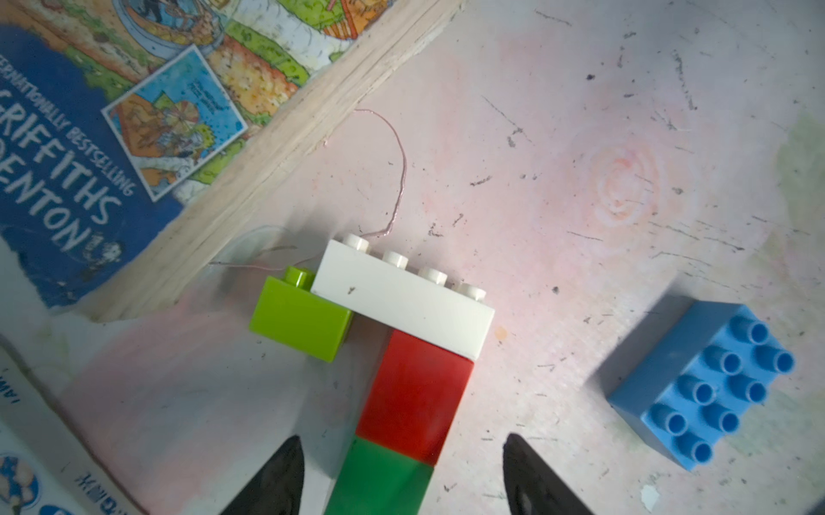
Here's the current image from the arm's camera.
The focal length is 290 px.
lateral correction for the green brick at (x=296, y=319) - left
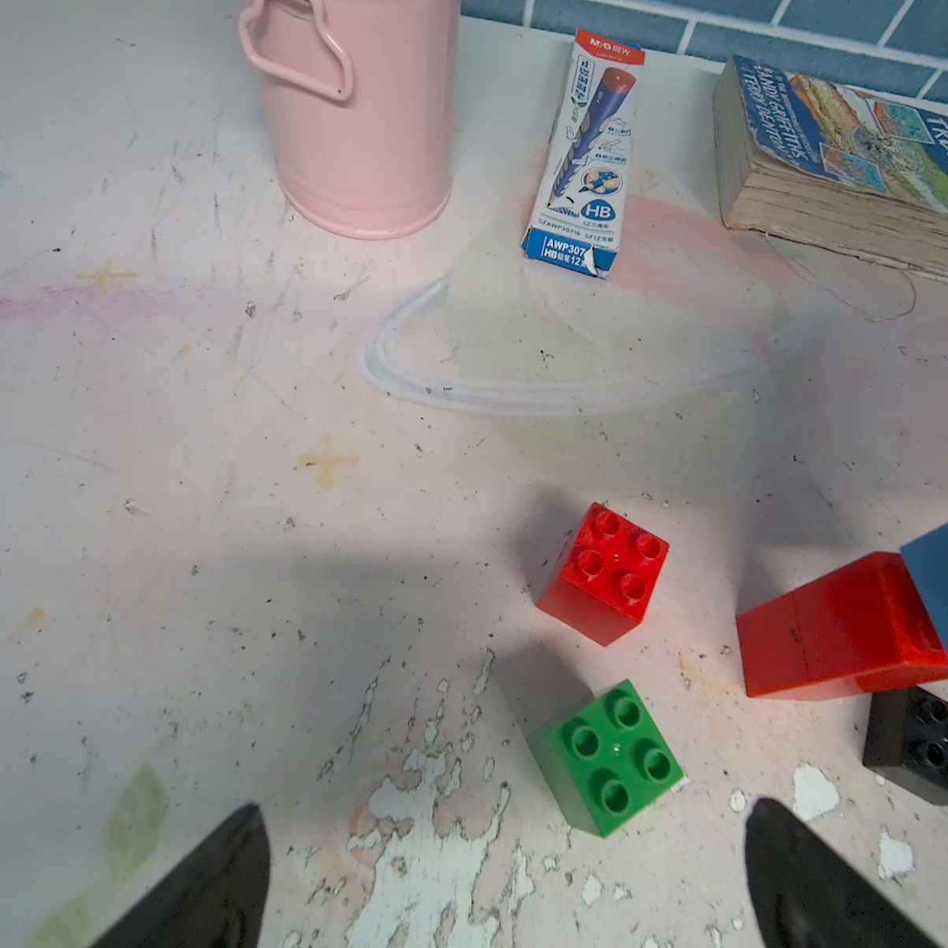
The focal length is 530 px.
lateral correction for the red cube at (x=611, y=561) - right
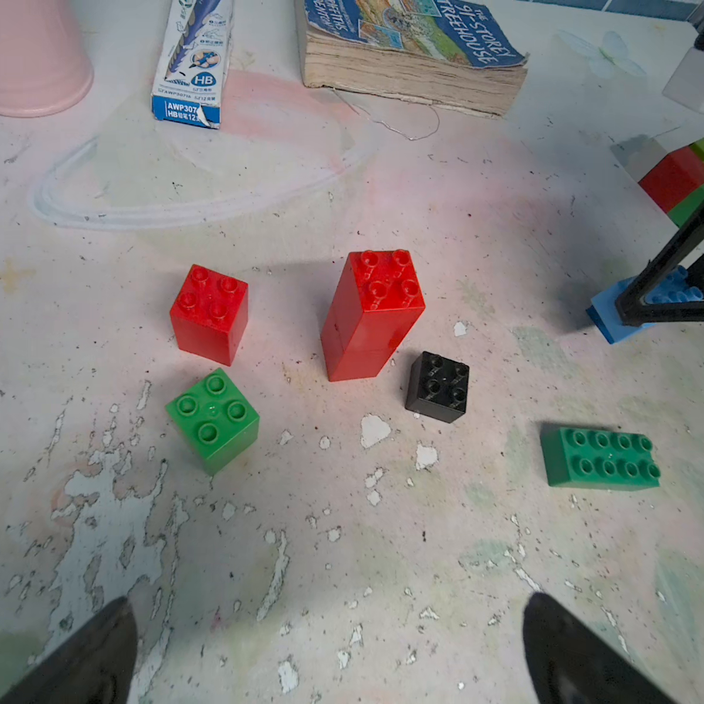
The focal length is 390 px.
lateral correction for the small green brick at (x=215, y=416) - left
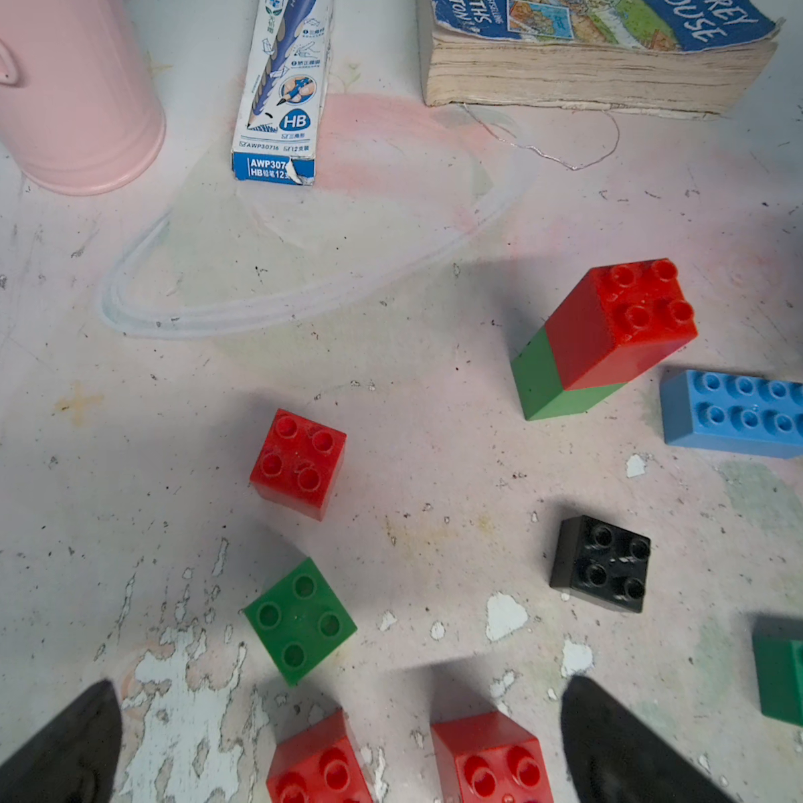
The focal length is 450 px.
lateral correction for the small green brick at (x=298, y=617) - left
